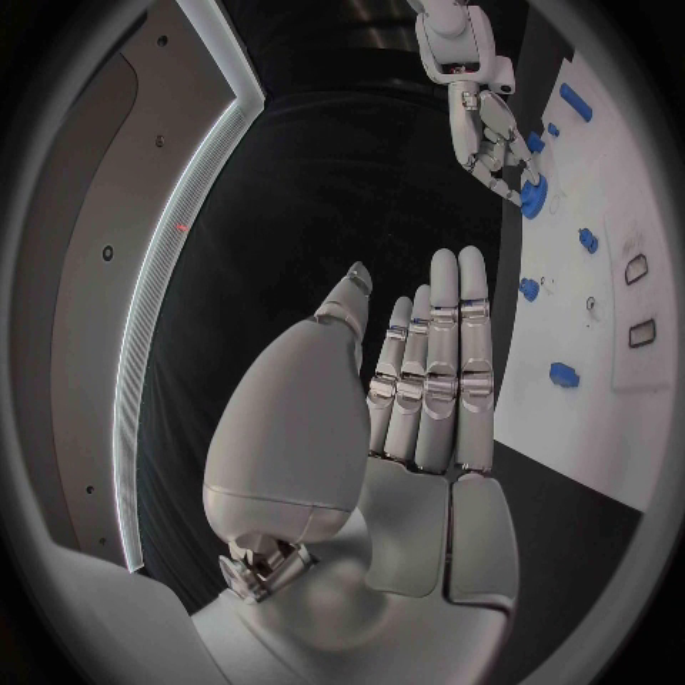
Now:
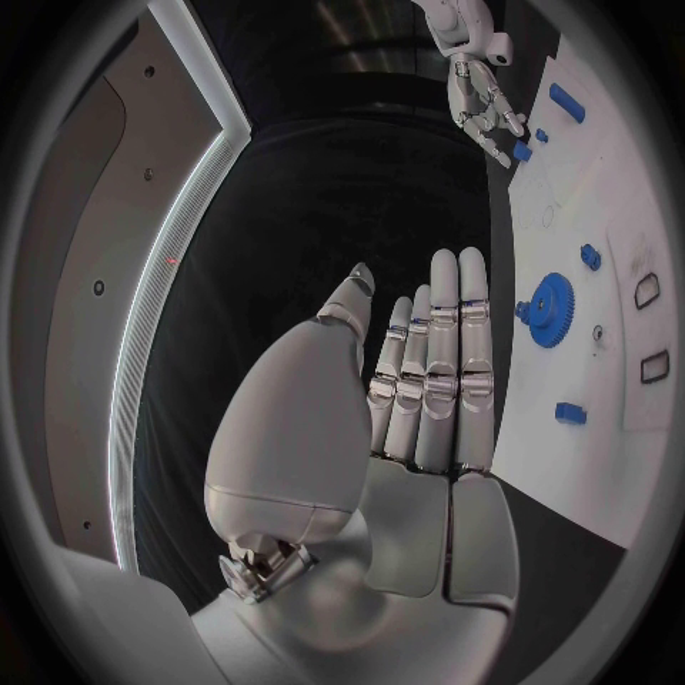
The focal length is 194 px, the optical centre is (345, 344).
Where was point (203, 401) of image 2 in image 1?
[210, 365]
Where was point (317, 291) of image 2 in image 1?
[329, 263]
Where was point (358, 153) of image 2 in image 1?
[375, 132]
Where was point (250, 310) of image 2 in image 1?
[261, 277]
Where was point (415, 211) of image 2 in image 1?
[429, 194]
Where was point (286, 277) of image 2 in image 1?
[298, 247]
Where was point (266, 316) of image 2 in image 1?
[277, 283]
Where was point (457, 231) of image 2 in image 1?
[469, 215]
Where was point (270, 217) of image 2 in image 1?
[284, 188]
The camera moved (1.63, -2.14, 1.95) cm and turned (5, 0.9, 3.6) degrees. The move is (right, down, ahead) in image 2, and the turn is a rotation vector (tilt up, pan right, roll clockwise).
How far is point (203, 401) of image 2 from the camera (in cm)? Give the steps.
In image 1: (210, 365)
Lens distortion: too large to triangulate
Estimated depth ≈ 66.2 cm
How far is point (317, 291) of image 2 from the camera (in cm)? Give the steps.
In image 1: (329, 263)
Lens distortion: too large to triangulate
Estimated depth ≈ 65.2 cm
